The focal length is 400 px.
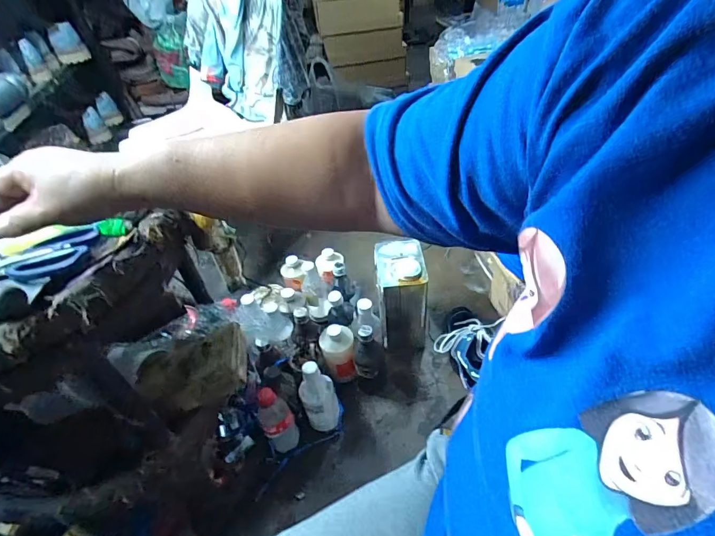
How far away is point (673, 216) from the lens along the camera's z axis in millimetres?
145

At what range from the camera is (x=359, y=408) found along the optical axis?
2.873ft

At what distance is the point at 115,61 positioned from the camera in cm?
154.9

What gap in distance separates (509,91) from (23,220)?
0.365 meters

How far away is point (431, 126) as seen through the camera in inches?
9.64

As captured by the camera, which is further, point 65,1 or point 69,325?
point 65,1

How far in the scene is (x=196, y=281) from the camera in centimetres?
74.2

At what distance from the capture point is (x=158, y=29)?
151.0 centimetres

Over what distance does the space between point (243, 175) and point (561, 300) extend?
9.39 inches

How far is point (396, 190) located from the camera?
277 mm

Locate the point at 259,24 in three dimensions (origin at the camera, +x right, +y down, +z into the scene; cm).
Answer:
(-25.6, -63.9, 107.1)

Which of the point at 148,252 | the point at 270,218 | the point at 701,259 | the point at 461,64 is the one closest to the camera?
the point at 701,259

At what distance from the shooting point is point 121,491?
0.534m

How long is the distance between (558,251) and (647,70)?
0.232ft

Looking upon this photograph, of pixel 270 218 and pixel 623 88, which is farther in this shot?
pixel 270 218

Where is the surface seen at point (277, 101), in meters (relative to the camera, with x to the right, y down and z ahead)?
(-0.209, -0.440, 1.076)

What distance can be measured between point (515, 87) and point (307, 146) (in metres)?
0.156

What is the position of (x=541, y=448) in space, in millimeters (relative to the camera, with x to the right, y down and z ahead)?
(75, 74, 161)

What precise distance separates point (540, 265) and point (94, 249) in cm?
45.6

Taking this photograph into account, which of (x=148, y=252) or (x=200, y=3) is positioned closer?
(x=148, y=252)

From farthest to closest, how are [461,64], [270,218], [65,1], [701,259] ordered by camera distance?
[65,1], [461,64], [270,218], [701,259]

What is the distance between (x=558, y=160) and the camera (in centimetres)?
17.0

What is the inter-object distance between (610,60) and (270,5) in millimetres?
1088
